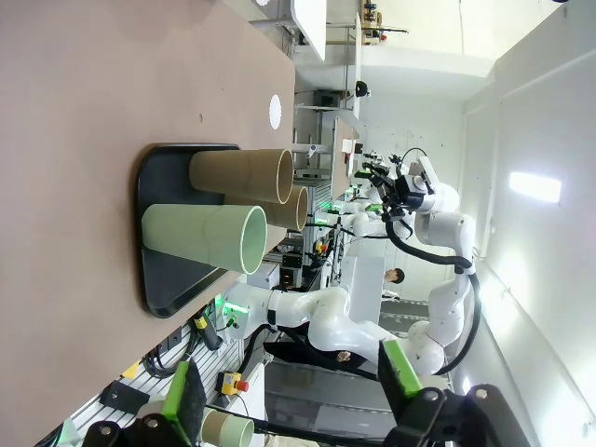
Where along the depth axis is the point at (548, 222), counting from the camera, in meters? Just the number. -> 2.34
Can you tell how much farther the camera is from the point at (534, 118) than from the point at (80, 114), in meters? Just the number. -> 2.33
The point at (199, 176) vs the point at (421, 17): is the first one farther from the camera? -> No
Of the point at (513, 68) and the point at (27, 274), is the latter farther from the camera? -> No
